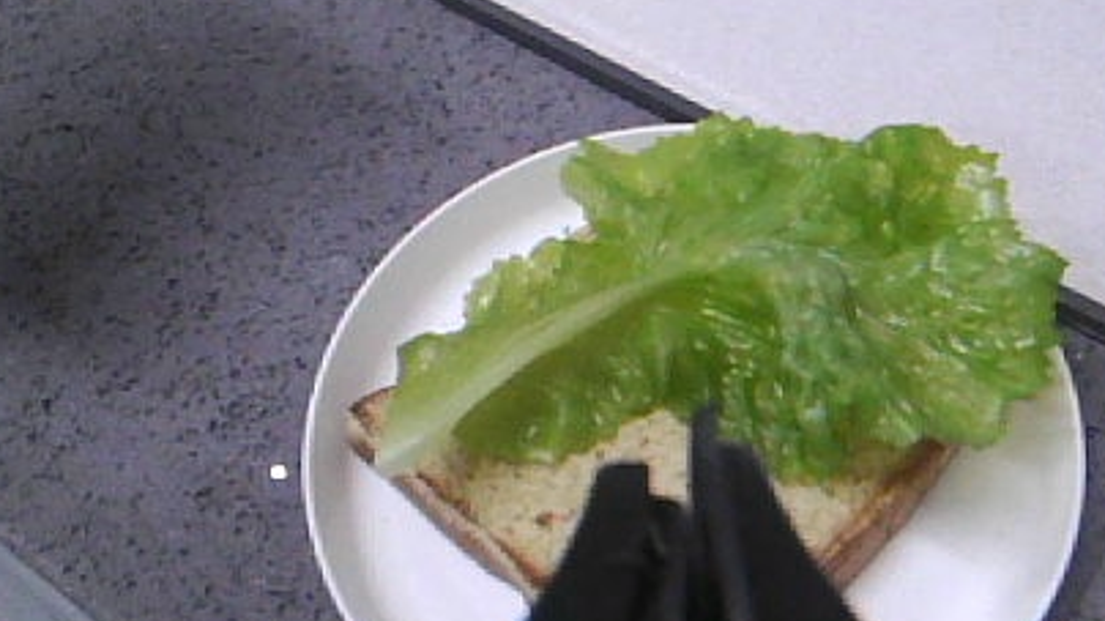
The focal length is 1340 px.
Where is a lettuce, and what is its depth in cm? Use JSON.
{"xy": [838, 291], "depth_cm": 29.9}
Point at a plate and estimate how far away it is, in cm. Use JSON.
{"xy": [983, 551], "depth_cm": 30.9}
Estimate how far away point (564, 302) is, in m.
0.31
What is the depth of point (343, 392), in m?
0.33
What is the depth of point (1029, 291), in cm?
30.5
